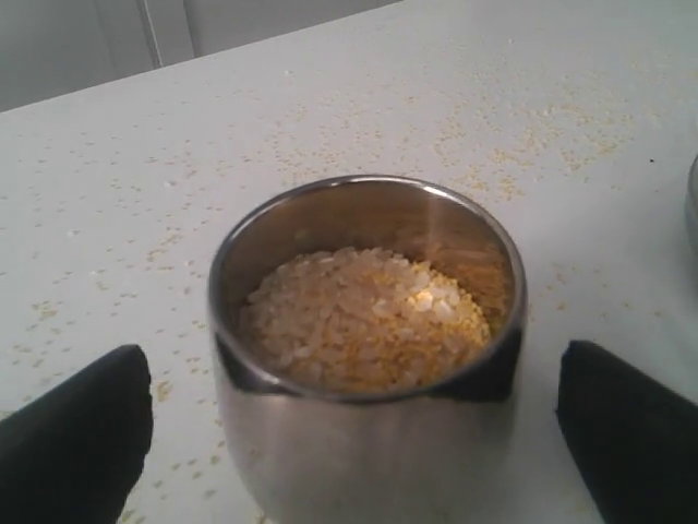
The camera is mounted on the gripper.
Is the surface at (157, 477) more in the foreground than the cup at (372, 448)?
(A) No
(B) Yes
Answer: (A) No
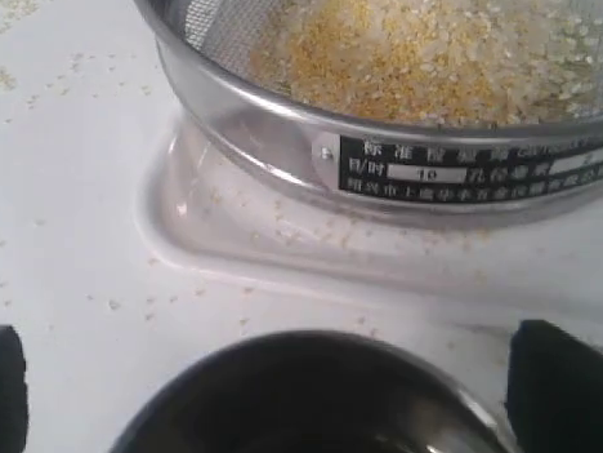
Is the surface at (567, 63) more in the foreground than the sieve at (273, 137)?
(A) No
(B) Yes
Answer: (A) No
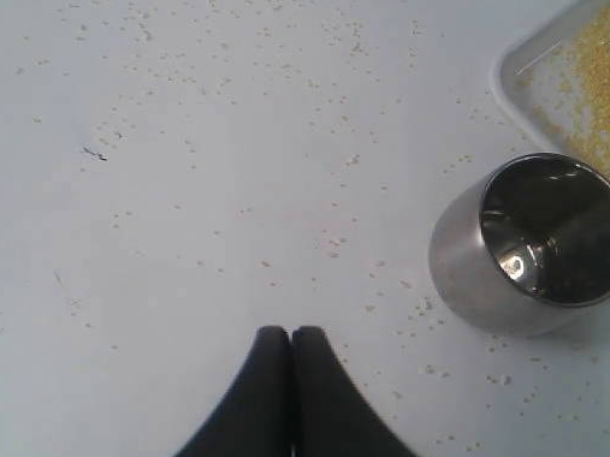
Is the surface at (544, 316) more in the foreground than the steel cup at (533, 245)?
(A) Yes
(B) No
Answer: (A) Yes
